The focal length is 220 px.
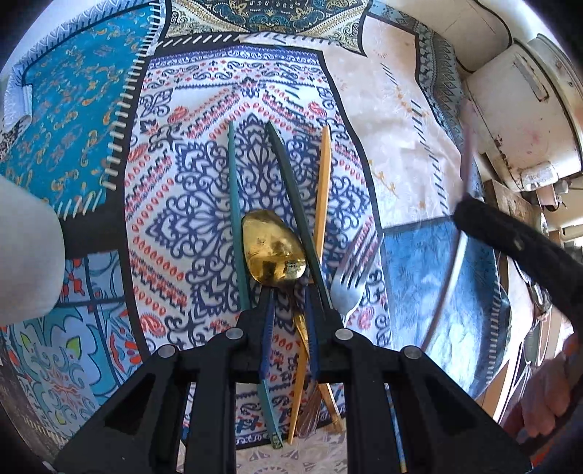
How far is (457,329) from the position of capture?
0.177 metres

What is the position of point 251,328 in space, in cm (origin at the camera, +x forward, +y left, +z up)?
(8.4, 1.6, -3.8)

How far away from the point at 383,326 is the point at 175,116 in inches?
8.52

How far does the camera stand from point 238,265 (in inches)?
4.94

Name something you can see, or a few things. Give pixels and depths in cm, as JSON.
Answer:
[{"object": "teal chopstick", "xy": [235, 204], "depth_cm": 12.9}, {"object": "dark green chopstick", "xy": [292, 197], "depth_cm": 13.9}, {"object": "orange-tan chopstick", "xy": [323, 182], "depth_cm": 14.4}, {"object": "silver fork", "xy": [352, 281], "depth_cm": 14.5}, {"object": "shiny gold metal spoon", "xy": [272, 252], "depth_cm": 12.0}]

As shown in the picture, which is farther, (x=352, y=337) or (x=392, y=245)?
(x=392, y=245)

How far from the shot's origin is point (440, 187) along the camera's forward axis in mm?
195

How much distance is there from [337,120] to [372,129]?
0.116 ft

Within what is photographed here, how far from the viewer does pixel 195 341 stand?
0.364 feet

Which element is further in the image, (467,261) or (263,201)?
(467,261)

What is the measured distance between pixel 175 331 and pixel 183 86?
173mm

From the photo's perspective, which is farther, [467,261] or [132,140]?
[467,261]

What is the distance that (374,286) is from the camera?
151 millimetres

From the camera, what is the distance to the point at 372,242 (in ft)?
0.507

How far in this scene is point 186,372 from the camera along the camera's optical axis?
63mm

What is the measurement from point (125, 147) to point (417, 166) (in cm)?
24.7

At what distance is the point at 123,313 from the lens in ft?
0.326

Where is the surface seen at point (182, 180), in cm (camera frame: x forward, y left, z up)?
(12.4, 6.7, 3.4)
